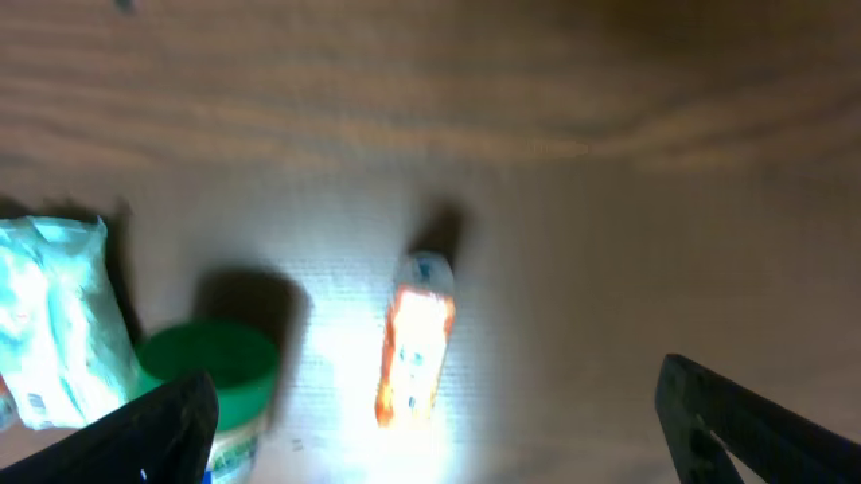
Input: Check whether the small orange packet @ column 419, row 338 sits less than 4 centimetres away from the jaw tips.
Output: No.
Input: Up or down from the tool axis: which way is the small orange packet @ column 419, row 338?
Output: Down.
